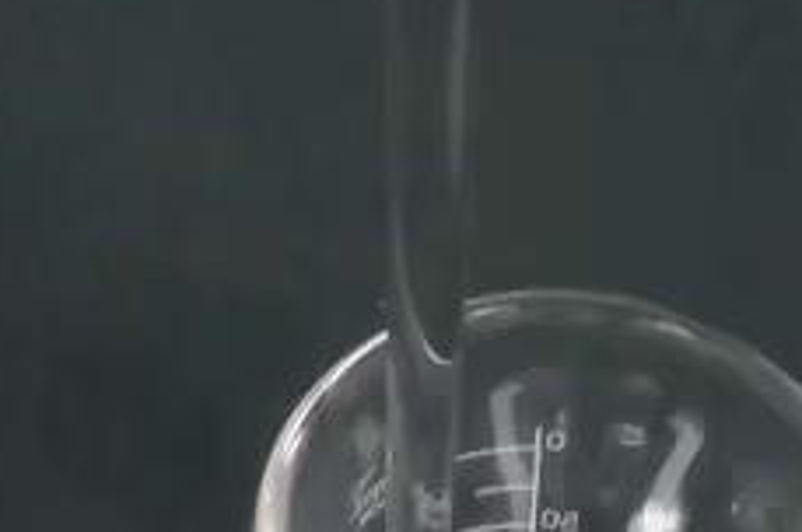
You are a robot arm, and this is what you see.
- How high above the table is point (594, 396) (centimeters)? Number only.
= 8.4
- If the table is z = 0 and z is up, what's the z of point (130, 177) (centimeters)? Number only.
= 0.0
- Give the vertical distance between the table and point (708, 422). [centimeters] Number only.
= 8.6
